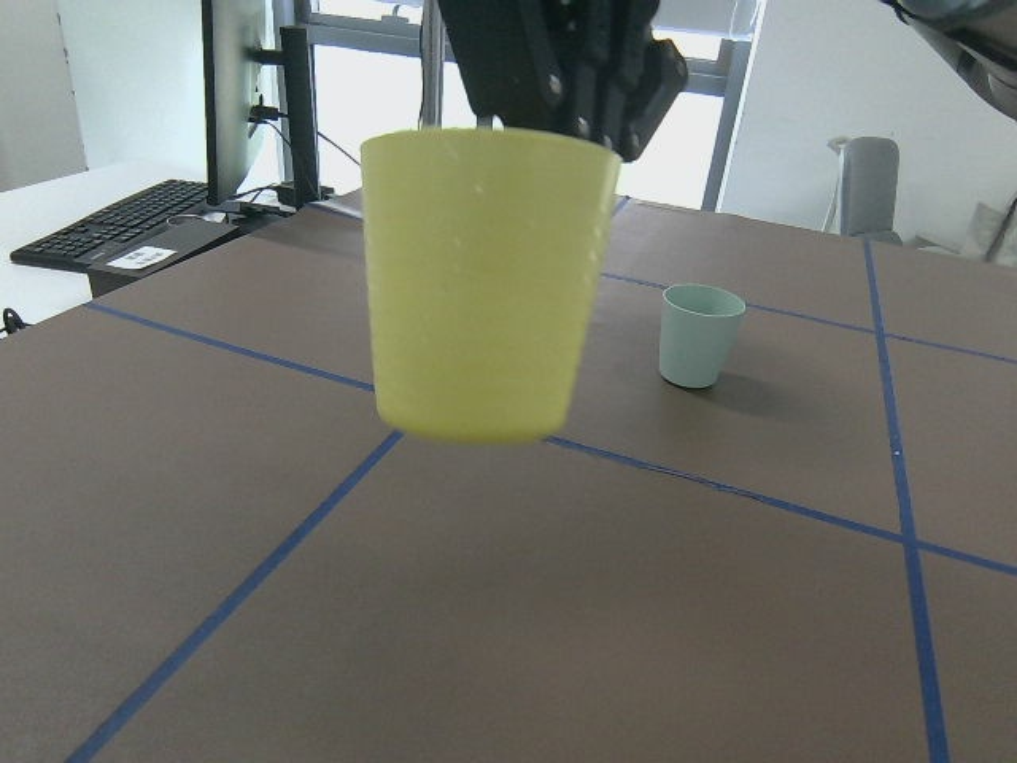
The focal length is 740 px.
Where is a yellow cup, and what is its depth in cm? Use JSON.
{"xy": [461, 255], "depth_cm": 22.7}
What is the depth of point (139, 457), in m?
0.556
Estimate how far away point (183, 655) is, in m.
0.408
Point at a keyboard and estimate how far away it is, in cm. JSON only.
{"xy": [112, 231], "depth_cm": 112.8}
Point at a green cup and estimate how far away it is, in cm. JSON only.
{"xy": [701, 317], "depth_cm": 67.4}
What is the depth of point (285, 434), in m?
0.597
